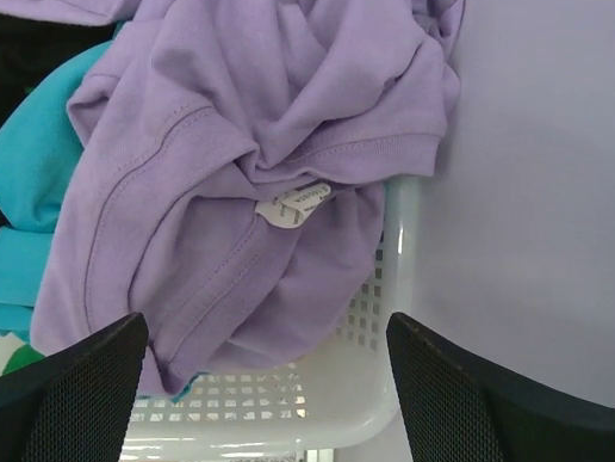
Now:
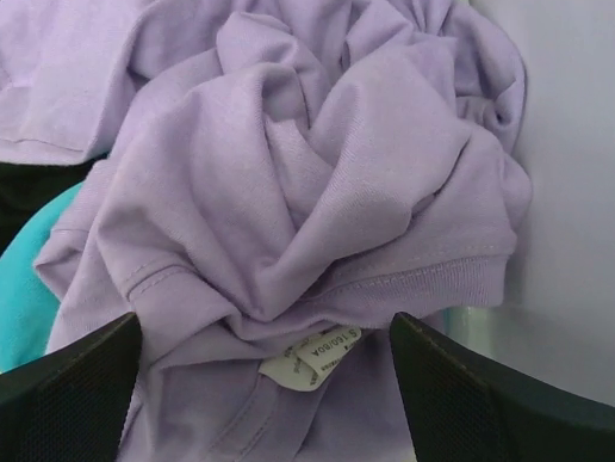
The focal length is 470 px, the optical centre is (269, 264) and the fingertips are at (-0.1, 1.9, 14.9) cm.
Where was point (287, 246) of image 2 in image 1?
[289, 105]
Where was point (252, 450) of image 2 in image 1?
[247, 273]
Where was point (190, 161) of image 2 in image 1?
[217, 27]
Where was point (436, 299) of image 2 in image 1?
[390, 164]
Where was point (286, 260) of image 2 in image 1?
[290, 115]
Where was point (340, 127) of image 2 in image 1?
[333, 14]
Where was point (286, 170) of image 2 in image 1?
[290, 45]
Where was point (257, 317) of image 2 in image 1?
[260, 164]
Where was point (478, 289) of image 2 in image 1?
[419, 160]
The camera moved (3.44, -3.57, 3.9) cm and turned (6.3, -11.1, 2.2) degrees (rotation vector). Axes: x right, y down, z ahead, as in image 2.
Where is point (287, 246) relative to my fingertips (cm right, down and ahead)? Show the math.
Match in image 1: (289, 105)
Lens distortion: small
Without the rotation = (289, 105) rotated by (-6.3, 11.1, -2.2) degrees = (375, 155)
Disparity in y = 155 - 246 = -91 px
Pixels from centre = 155 - 264 = -109 px
Depth = (focal length * move down - pixels from centre * move ahead) / disparity = (470 * (-3.57) - (-109) * 3.9) / (-91) = (-1677.9 - (-425.1)) / (-91) = -1252.8 / (-91) = 13.8 cm
Right of the camera = (x - centre x) * depth / focal length = (287 - 269) * 13.8 / 470 = 0.5 cm
Down from the camera = (y - centre y) * depth / focal length = (246 - 264) * 13.8 / 470 = -0.5 cm
From the fingertips = (right, down, depth) - fingertips = (0.5, -0.5, 13.8) - (-0.1, 1.9, 14.9) = (0.6, -2.4, -1.1) cm
Between the fingers? no
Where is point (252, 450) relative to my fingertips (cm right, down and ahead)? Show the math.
Match in image 1: (247, 273)
Lens distortion: small
Without the rotation = (247, 273) rotated by (-6.3, 11.1, -2.2) degrees = (340, 325)
Disparity in y = 325 - 450 = -125 px
Pixels from centre = 325 - 264 = 61 px
Depth = (focal length * move down - pixels from centre * move ahead) / disparity = (470 * (-3.57) - 61 * 3.9) / (-125) = (-1677.9 - 237.9) / (-125) = -1915.8 / (-125) = 15.3 cm
Right of the camera = (x - centre x) * depth / focal length = (252 - 269) * 15.3 / 470 = -0.6 cm
Down from the camera = (y - centre y) * depth / focal length = (450 - 264) * 15.3 / 470 = 6.1 cm
From the fingertips = (right, down, depth) - fingertips = (-0.6, 6.1, 15.3) - (-0.1, 1.9, 14.9) = (-0.5, 4.2, 0.4) cm
Between the fingers? no
